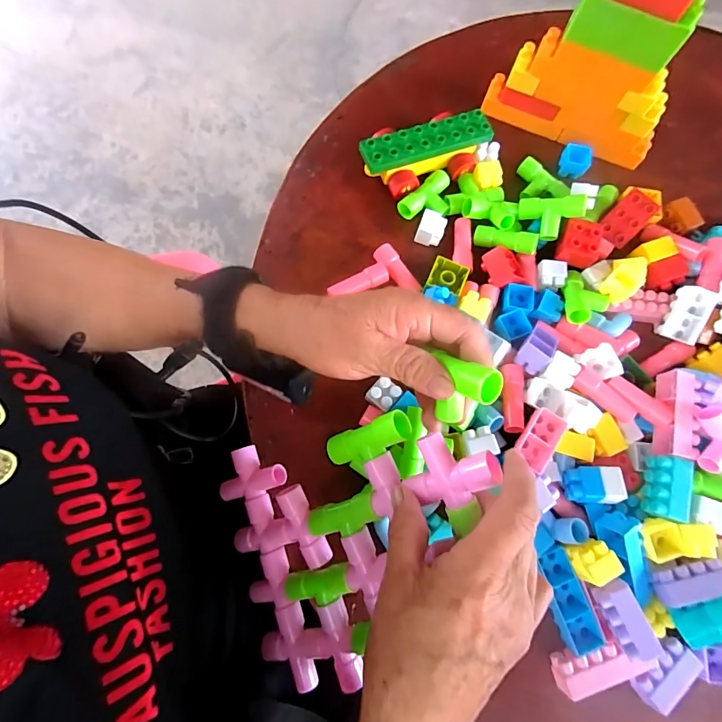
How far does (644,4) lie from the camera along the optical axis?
0.311 metres

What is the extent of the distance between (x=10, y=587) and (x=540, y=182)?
1.587 feet

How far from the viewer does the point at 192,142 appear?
1029 mm

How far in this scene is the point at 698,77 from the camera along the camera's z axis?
1.521 ft

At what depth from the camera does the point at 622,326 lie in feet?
1.191

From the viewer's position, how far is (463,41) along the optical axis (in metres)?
0.469

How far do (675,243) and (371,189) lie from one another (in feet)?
0.950

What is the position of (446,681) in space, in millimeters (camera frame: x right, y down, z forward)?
(36, 136, 172)

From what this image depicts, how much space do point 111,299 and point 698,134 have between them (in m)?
0.602

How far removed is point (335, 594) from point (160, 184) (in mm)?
1068

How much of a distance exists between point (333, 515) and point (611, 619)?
0.208 m

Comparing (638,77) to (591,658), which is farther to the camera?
(638,77)

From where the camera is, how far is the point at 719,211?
0.427 meters

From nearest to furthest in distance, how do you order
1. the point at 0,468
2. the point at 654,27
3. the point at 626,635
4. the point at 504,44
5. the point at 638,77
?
the point at 0,468
the point at 626,635
the point at 654,27
the point at 638,77
the point at 504,44

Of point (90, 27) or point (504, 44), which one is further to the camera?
point (90, 27)

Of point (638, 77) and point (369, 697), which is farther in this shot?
point (638, 77)

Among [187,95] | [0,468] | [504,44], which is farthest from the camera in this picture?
[187,95]

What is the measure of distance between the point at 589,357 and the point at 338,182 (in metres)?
0.285

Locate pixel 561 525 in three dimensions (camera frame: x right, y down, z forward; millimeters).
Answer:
(156, 129, 315)

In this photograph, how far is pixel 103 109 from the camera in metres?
1.055

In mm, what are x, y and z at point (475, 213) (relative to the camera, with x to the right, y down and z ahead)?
(109, -140, 389)

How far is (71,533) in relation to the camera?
0.190 meters

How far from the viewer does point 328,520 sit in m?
0.280
